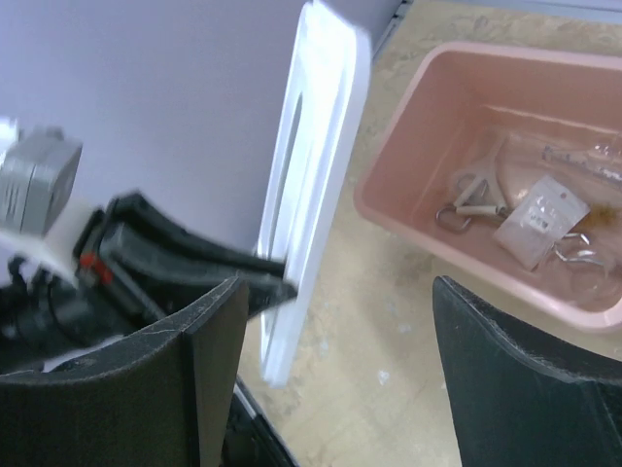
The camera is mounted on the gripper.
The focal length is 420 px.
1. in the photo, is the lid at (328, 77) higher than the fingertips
yes
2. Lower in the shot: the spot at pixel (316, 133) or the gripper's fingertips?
the gripper's fingertips
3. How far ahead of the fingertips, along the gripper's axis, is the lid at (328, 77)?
145 mm
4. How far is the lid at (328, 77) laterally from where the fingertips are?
7 mm to the left
